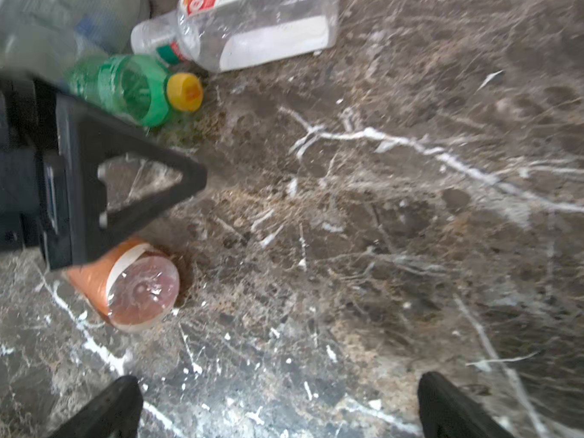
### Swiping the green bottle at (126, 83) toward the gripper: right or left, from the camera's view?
right

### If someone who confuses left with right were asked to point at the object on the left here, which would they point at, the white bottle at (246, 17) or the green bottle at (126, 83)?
the white bottle

